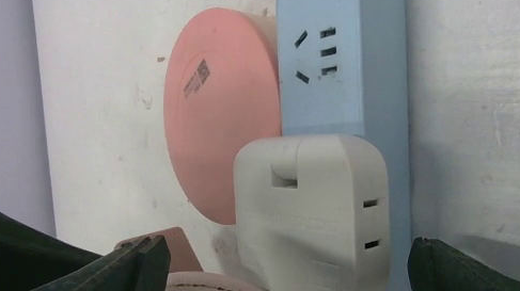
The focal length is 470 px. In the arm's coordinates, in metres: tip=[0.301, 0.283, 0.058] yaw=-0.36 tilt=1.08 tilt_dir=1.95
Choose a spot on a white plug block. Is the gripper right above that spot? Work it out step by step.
White plug block: pixel (311, 178)
Spot straight below the gripper: (303, 241)
Error right in the image ~ 0.004 m
Error up in the image ~ 0.022 m
Image right, in the arm's axes = (cos(yaw), sin(yaw)) = (cos(-0.36), sin(-0.36)) = (0.936, -0.352)
Image up, in the arm's axes = (-sin(yaw), cos(yaw)) = (0.352, 0.936)
Move = error right * image right + error up * image up = 0.004 * (0.936, -0.352) + 0.022 * (0.352, 0.936) = (0.011, 0.019) m
Goal = tip + move = (0.301, 0.283) + (0.011, 0.019) = (0.312, 0.302) m
Length of the move = sqrt(0.011**2 + 0.019**2) = 0.022 m
Lined up (within 0.02 m)? 0.022 >= 0.02, so no
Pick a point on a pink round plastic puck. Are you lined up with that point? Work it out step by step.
Pink round plastic puck: pixel (222, 108)
Spot straight below the gripper: (303, 241)
Error right in the image ~ -0.072 m
Error up in the image ~ 0.043 m
Image right, in the arm's axes = (cos(yaw), sin(yaw)) = (cos(-0.36), sin(-0.36)) = (0.936, -0.352)
Image up, in the arm's axes = (-sin(yaw), cos(yaw)) = (0.352, 0.936)
Move = error right * image right + error up * image up = -0.072 * (0.936, -0.352) + 0.043 * (0.352, 0.936) = (-0.052, 0.066) m
Goal = tip + move = (0.301, 0.283) + (-0.052, 0.066) = (0.249, 0.349) m
Length of the move = sqrt((-0.052)**2 + 0.066**2) = 0.084 m
Lined up (within 0.02 m)? 0.084 >= 0.02, so no
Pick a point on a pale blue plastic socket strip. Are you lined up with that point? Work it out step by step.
Pale blue plastic socket strip: pixel (342, 12)
Spot straight below the gripper: (303, 241)
Error right in the image ~ 0.000 m
Error up in the image ~ 0.075 m
Image right, in the arm's axes = (cos(yaw), sin(yaw)) = (cos(-0.36), sin(-0.36)) = (0.936, -0.352)
Image up, in the arm's axes = (-sin(yaw), cos(yaw)) = (0.352, 0.936)
Move = error right * image right + error up * image up = 0.000 * (0.936, -0.352) + 0.075 * (0.352, 0.936) = (0.026, 0.070) m
Goal = tip + move = (0.301, 0.283) + (0.026, 0.070) = (0.327, 0.353) m
Length of the move = sqrt(0.026**2 + 0.070**2) = 0.075 m
Lined up (within 0.02 m)? 0.075 >= 0.02, so no
